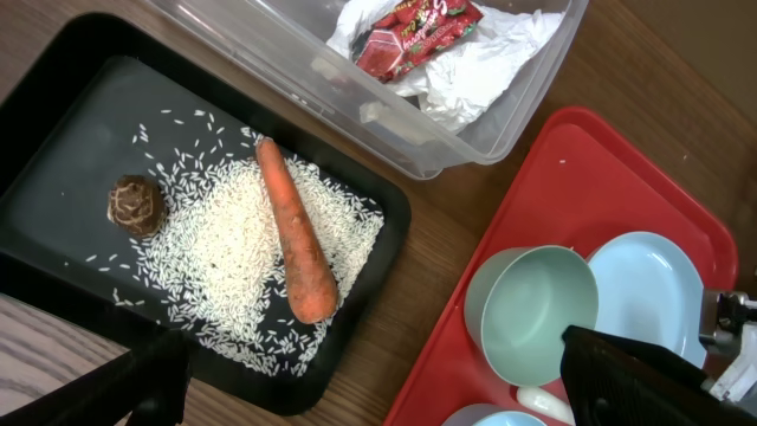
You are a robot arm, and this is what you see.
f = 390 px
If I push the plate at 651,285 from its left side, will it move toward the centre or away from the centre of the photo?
Away from the centre

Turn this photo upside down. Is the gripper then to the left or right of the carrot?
Left

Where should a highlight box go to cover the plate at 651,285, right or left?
Right

